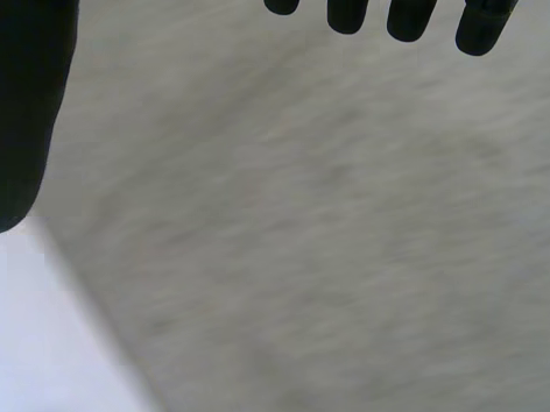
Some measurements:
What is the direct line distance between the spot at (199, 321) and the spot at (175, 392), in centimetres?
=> 9.7
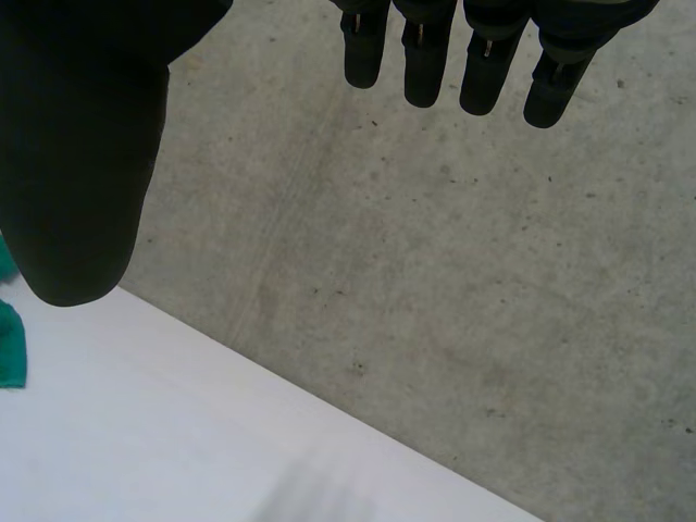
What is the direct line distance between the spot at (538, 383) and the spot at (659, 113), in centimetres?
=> 39.9
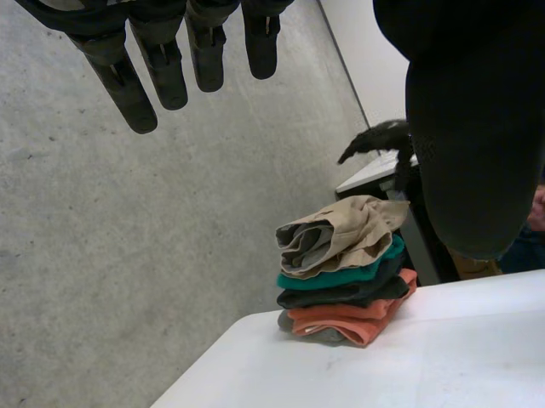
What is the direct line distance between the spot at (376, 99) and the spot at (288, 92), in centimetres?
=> 114.4
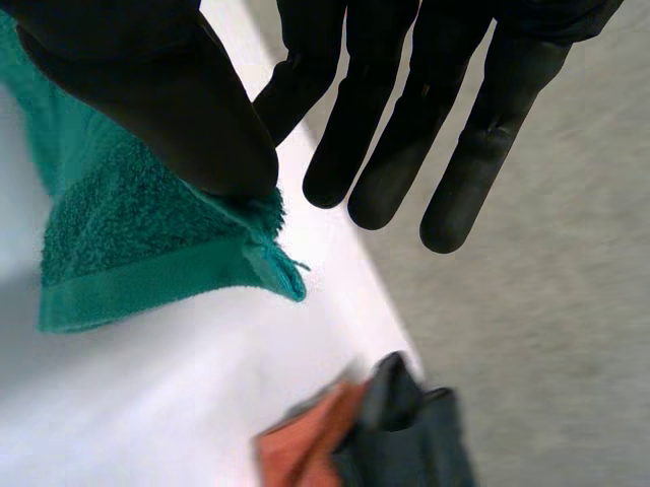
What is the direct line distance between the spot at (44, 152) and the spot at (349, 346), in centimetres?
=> 44.5
